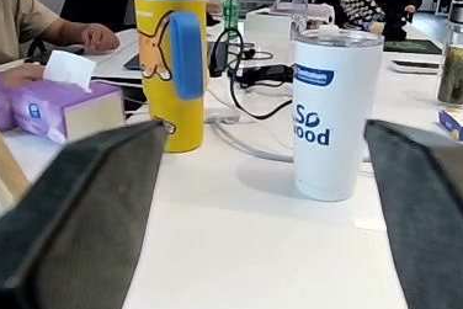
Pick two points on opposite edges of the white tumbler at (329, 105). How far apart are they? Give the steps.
True size ≈ 17.5 cm
Endpoints: (316, 200), (341, 29)
Size in pixels = √((341 − 316)² + (200 − 29)²) = 173 px
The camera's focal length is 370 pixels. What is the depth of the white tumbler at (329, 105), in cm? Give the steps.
Depth = focal length × true size / size in pixels = 370 × 17.5 / 173 = 37.4 cm
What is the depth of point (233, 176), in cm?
43.6
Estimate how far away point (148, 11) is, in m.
0.424
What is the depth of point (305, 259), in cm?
31.1
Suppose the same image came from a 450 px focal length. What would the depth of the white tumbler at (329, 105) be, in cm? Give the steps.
Depth = focal length × true size / size in pixels = 450 × 17.5 / 173 = 45.5 cm
